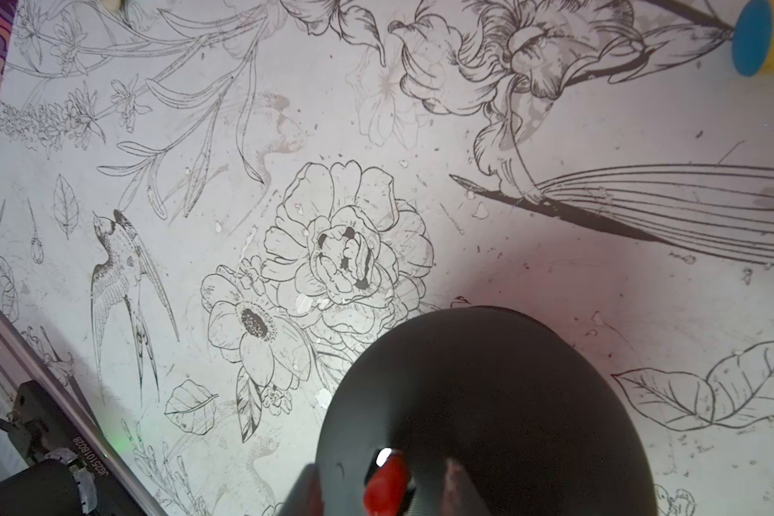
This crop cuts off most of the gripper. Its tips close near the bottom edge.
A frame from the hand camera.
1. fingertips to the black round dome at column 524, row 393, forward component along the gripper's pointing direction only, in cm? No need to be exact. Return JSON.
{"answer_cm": 2}
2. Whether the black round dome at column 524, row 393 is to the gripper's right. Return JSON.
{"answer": true}
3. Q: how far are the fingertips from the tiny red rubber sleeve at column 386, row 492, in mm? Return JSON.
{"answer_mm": 5}
